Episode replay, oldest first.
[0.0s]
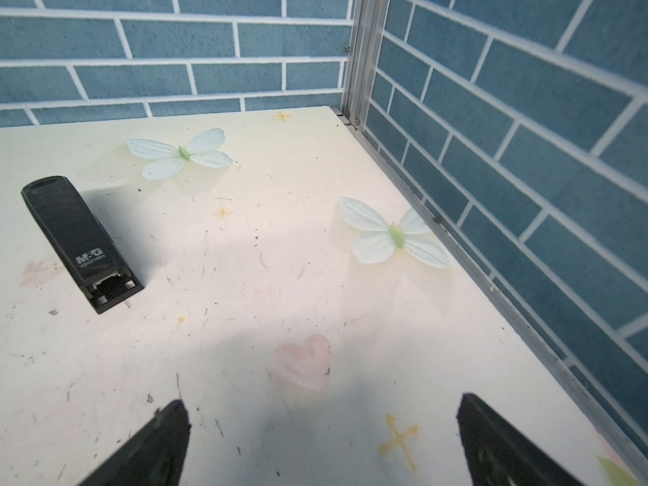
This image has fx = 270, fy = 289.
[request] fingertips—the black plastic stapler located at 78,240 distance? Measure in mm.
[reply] From the fingertips, the distance to the black plastic stapler located at 78,240 comes to 182 mm.
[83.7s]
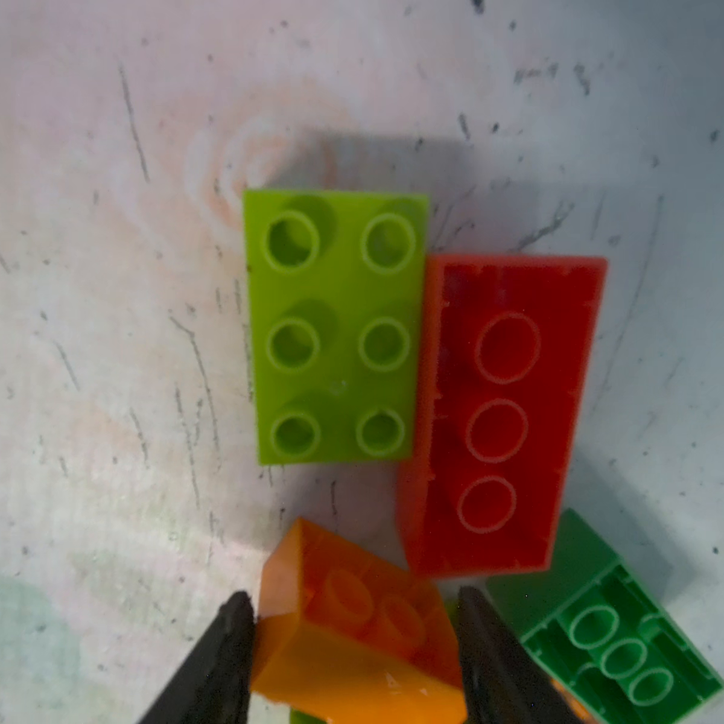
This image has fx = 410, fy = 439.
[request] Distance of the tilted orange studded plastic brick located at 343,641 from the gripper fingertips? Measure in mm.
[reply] Straight-line range from the fingertips to the tilted orange studded plastic brick located at 343,641: 14 mm.
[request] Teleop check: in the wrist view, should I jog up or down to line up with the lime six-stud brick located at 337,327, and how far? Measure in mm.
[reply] In the gripper's frame, the lime six-stud brick located at 337,327 sits relative to its pointing line, up or down, at 62 mm up.
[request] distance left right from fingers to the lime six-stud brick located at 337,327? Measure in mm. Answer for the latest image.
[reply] The lateral offset of the lime six-stud brick located at 337,327 from the gripper fingertips is 2 mm to the left.
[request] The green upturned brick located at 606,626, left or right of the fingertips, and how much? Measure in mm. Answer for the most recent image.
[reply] The lateral offset of the green upturned brick located at 606,626 from the gripper fingertips is 66 mm to the right.
